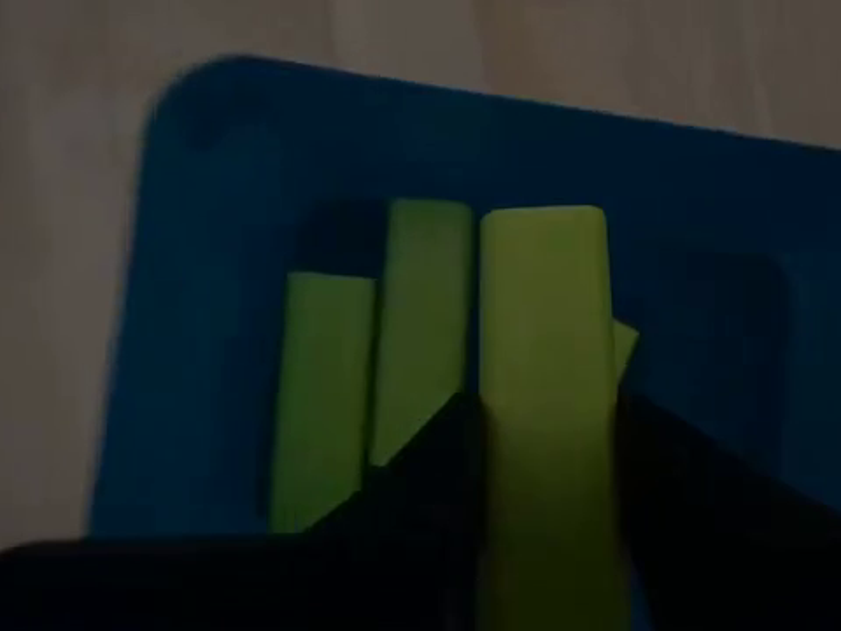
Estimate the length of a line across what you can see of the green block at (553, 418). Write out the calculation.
True size: about 2.1 cm
Opposite edges: (488, 421), (614, 417)
Apparent size = sqrt((614 - 488)^2 + (421 - 417)^2) = 126 px
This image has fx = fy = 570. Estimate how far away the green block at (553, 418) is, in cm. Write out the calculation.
Distance = focal length * true size / apparent size = 570 * 2.1 / 126 = 9.5 cm
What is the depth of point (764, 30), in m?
0.195
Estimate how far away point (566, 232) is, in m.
0.105
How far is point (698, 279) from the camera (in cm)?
18.6
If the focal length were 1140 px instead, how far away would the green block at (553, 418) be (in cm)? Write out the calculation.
Distance = focal length * true size / apparent size = 1140 * 2.1 / 126 = 19.0 cm
